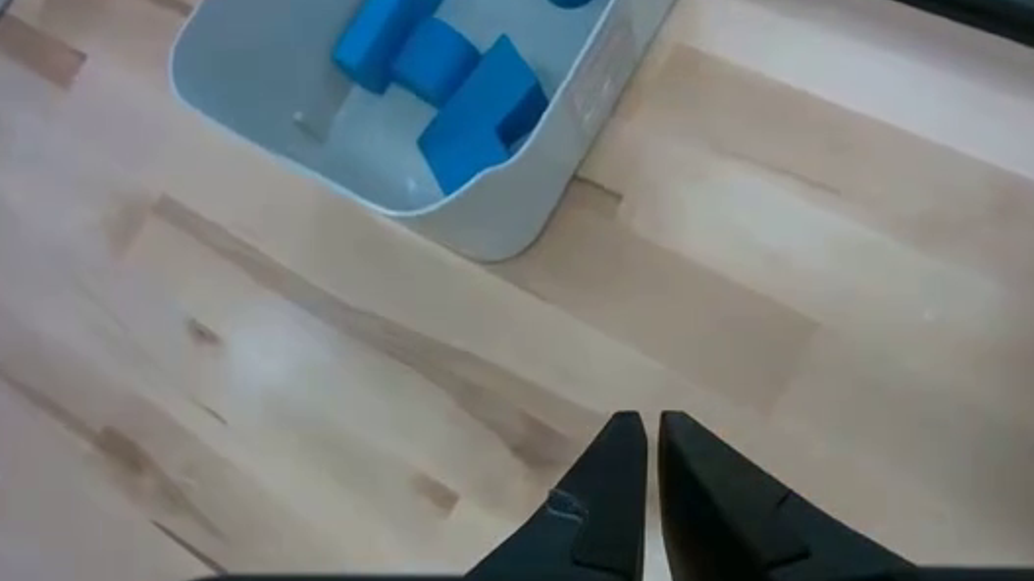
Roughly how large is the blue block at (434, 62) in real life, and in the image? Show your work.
True span ≈ 3.3 cm
Opposite edges: (414, 92), (456, 31)
Span in the image = sqrt((456 - 414)^2 + (92 - 31)^2) = 74 px
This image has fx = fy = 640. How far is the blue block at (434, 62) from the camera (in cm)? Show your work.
Distance from the camera = focal length * true span / span in the image = 640 * 3.3 / 74 = 28.5 cm
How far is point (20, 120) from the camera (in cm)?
35.5
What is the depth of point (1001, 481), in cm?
22.8
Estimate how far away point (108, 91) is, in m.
0.346
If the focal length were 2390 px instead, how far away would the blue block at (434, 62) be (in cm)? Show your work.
Distance from the camera = focal length * true span / span in the image = 2390 * 3.3 / 74 = 106.6 cm
